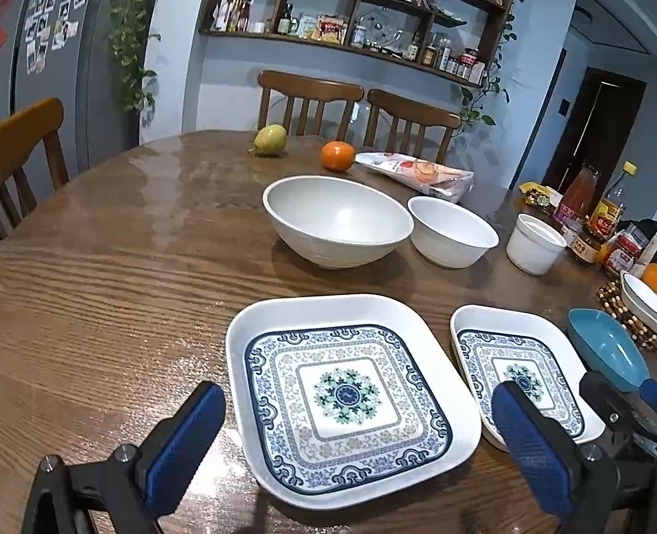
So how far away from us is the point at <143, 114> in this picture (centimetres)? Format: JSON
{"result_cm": 117.2}
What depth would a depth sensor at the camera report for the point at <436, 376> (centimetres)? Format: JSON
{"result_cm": 20.9}
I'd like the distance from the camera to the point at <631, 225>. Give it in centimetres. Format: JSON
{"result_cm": 52.3}
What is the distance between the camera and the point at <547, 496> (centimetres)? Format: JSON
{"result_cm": 5.4}
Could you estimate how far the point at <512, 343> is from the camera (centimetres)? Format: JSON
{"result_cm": 25.7}
